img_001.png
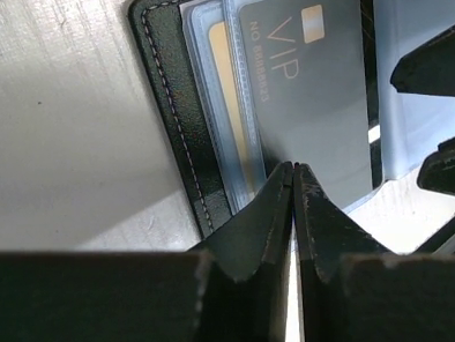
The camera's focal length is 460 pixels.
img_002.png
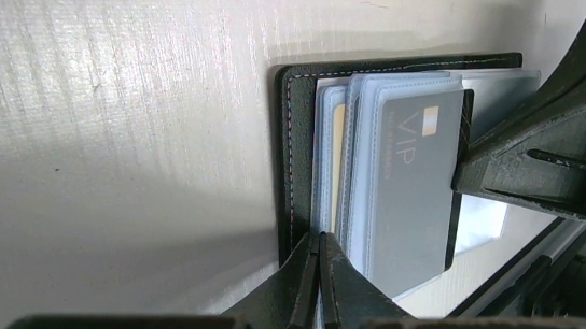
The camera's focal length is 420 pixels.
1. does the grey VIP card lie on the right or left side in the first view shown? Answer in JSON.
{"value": "right"}
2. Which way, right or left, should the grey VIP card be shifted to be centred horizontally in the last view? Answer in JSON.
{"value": "left"}
